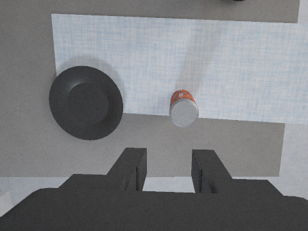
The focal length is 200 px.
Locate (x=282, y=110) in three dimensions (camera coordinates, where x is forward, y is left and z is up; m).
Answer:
(0.454, -0.304, 0.011)

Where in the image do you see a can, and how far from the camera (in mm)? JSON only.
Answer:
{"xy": [183, 109], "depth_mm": 343}

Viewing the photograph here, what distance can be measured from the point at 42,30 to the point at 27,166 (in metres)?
0.367

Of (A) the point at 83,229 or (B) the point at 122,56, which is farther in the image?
(B) the point at 122,56

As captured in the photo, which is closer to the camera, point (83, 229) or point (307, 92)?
point (83, 229)

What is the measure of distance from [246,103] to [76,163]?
1.544 ft

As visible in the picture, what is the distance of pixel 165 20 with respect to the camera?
433 millimetres

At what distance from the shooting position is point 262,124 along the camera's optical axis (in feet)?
1.540

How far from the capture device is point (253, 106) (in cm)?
45.8

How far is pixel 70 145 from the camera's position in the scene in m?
0.539

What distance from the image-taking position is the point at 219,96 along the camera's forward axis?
0.461 metres

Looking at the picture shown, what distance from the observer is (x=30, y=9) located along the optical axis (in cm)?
46.2

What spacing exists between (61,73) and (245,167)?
0.511m

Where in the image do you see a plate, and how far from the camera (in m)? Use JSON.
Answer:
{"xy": [86, 103], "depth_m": 0.497}

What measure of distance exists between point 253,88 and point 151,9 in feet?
0.956

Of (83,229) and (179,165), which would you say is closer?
(83,229)

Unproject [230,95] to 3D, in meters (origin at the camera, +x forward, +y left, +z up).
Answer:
(0.458, -0.182, 0.048)

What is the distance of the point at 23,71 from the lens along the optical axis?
0.501 meters

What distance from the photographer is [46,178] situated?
1.564 m
